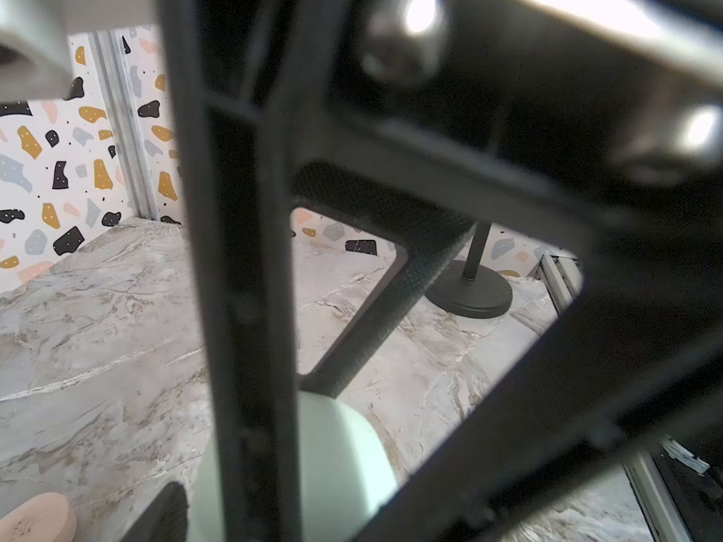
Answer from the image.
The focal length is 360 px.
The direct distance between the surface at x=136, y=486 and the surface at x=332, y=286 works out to 32.1 cm.
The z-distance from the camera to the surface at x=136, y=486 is 25.1 cm.
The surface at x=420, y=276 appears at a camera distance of 11.0 cm.
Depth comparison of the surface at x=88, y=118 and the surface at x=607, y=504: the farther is the surface at x=88, y=118.
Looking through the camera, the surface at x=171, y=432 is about 29.3 cm away.
